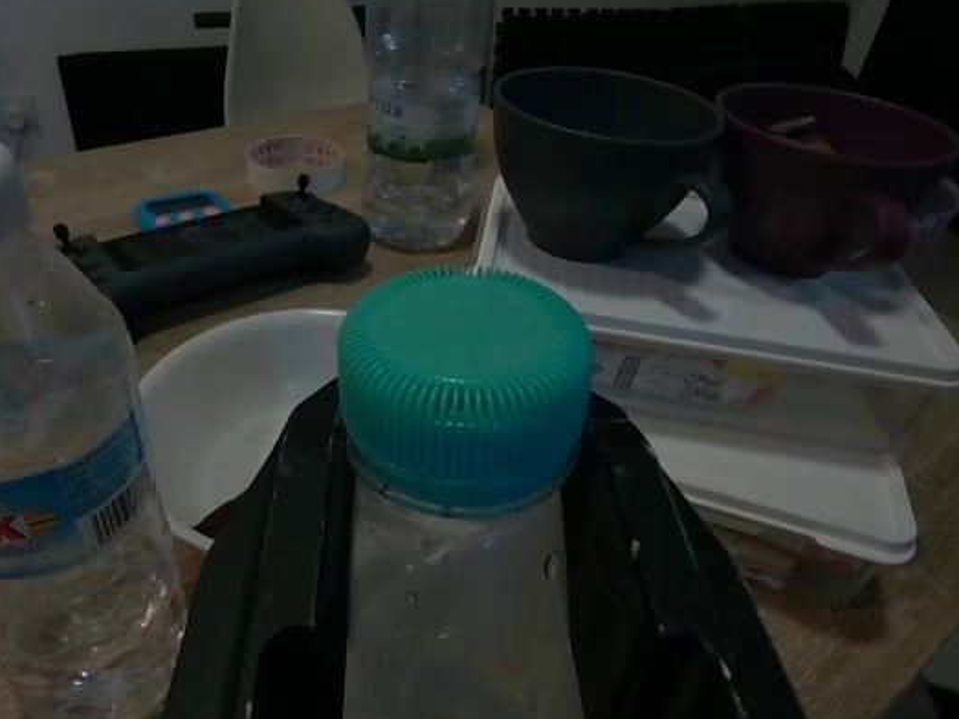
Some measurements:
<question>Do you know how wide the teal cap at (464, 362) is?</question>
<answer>I'd say 2.5 cm.</answer>
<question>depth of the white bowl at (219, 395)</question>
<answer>Roughly 35.6 cm.</answer>
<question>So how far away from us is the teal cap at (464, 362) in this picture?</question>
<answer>It's 7.2 cm away.</answer>
